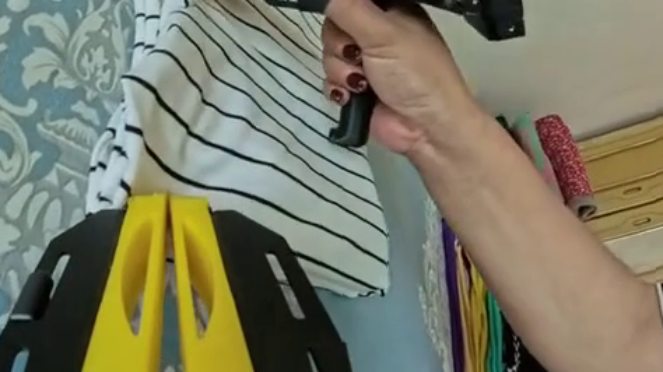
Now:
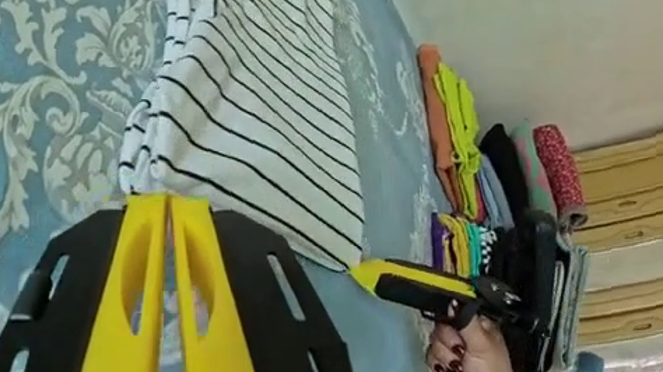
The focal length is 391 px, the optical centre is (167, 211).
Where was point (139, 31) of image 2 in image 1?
[105, 41]
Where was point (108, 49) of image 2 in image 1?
[66, 65]
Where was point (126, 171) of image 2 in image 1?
hidden
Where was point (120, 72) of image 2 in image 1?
[83, 93]
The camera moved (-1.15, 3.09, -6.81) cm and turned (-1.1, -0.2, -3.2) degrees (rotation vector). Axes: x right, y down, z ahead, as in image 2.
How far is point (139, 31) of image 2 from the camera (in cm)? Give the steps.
Same point in image 1: (105, 41)
Lens distortion: too large to triangulate
Depth by eye ≈ 34.4 cm
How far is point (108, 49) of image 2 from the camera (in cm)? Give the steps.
Same point in image 1: (66, 65)
Lens distortion: too large to triangulate
Depth by eye ≈ 31.5 cm
